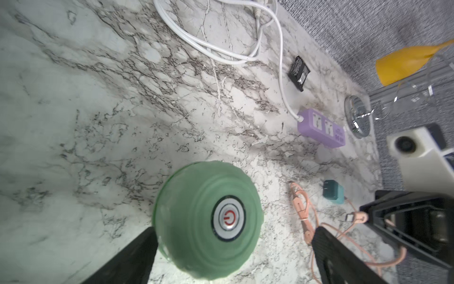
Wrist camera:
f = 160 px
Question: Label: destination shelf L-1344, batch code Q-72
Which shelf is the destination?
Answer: The destination is shelf L-1344.

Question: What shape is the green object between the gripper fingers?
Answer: Round and domed

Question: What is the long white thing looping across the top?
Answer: It is a white cable.

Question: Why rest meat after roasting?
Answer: Resting lets the juices settle so that less is lost when the meat is cut.

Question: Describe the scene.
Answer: A round green object with a ringed centre sits on a marbled surface between two dark gripper fingers. Behind it are a white cable, a purple block-like item, a small teal cube and an orange cord. Some clear and yellow items are at the right edge.

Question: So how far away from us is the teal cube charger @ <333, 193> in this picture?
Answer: 0.353 meters

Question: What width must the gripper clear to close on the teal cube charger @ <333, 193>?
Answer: 0.047 meters

